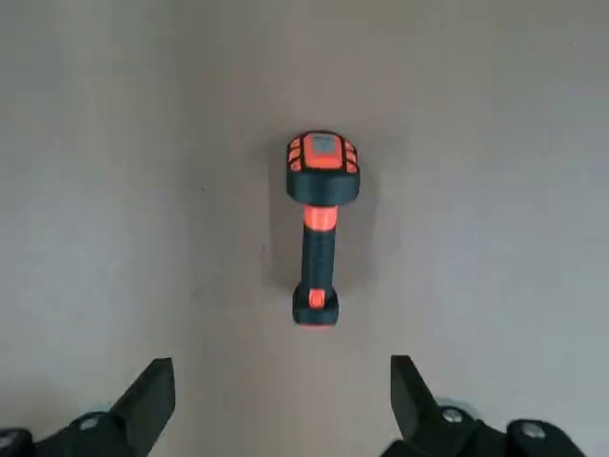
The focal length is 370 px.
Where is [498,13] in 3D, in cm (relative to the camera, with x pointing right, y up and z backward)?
(19.3, 21.7, -36.7)

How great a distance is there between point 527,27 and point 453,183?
169 millimetres

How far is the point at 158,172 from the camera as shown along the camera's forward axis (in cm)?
40.3

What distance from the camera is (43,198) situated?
40.9 centimetres

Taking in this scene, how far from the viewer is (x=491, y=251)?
421 millimetres

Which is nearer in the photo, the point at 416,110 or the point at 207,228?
the point at 416,110

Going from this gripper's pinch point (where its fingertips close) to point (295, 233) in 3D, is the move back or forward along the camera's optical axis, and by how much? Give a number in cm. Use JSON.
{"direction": "forward", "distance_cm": 26.2}

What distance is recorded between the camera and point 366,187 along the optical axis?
406mm

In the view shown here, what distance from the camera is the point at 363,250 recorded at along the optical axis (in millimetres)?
422

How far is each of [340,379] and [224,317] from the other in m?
0.163

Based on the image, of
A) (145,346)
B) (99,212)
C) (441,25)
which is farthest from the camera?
(145,346)

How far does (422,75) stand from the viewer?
14.96 inches

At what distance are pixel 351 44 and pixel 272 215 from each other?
0.196 m

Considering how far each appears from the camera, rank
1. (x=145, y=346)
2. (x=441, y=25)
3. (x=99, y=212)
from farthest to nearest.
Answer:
(x=145, y=346) > (x=99, y=212) > (x=441, y=25)

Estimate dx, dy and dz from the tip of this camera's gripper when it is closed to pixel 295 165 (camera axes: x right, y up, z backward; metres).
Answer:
(-0.001, 0.114, -0.180)

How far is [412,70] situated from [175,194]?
285mm

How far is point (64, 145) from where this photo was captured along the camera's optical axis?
39.7cm

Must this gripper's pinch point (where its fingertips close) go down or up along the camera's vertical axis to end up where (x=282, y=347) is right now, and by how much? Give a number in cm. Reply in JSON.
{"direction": "down", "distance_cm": 8.8}

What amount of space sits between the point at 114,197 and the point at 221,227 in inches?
4.83

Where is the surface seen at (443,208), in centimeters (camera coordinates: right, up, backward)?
(15.4, 2.4, -41.1)

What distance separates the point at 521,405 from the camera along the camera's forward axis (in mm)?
465

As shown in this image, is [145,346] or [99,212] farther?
[145,346]

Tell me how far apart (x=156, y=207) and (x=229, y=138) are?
11.3cm

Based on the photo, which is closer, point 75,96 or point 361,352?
point 75,96

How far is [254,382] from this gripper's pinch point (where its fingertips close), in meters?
0.336

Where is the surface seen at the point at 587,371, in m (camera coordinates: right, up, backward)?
(0.350, -0.176, -0.455)

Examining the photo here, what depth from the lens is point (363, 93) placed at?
1.261 feet
